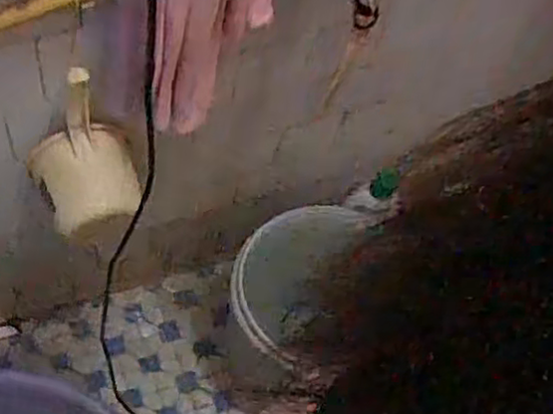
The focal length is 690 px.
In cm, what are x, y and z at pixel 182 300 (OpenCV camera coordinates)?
(-20.1, 20.0, 147.8)

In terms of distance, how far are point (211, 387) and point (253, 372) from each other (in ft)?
0.297

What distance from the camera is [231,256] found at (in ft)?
4.745

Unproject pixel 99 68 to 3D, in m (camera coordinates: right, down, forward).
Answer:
(-0.214, -0.167, 0.833)

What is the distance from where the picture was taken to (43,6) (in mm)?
714

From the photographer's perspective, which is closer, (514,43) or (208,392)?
(514,43)

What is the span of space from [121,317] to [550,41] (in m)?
0.881

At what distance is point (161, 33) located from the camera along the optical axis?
751mm

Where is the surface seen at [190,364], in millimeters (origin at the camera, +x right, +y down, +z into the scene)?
(-174, 325, 1400)

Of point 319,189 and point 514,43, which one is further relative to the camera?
point 319,189

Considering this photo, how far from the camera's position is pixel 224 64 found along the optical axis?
33.26 inches

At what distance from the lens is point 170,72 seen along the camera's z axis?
80.7 cm

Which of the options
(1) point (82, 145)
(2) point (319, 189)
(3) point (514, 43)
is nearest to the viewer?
(1) point (82, 145)

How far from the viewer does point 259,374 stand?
140.7 cm

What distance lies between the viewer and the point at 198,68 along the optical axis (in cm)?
81.6

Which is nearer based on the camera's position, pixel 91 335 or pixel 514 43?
pixel 514 43

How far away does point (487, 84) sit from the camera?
119.2cm

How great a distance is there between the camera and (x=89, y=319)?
140.4cm

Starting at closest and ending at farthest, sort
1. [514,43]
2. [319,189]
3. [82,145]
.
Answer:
[82,145] < [514,43] < [319,189]

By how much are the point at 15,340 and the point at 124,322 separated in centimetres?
23.4

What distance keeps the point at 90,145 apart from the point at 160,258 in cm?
54.4

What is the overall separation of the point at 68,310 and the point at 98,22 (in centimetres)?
77.6

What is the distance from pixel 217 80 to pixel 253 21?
0.366ft
